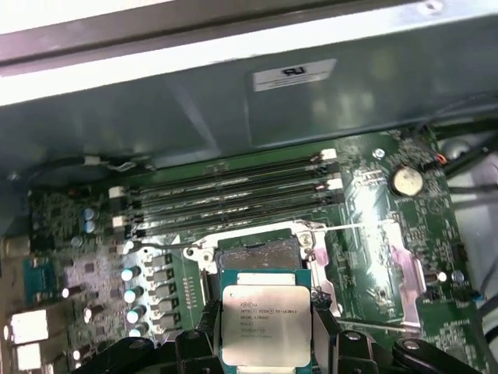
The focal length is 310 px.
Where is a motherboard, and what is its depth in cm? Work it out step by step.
Position in the image: (134, 249)
Endpoints: (30, 248), (465, 251)
Size in pixels = sqrt((465 - 30)^2 + (251 - 248)^2) = 435 px
True size ≈ 29.7 cm
Distance = focal length * true size / size in pixels = 310 * 29.7 / 435 = 21.2 cm
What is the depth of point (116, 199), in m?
0.213
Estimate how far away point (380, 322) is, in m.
0.213
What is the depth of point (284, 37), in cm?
7.7
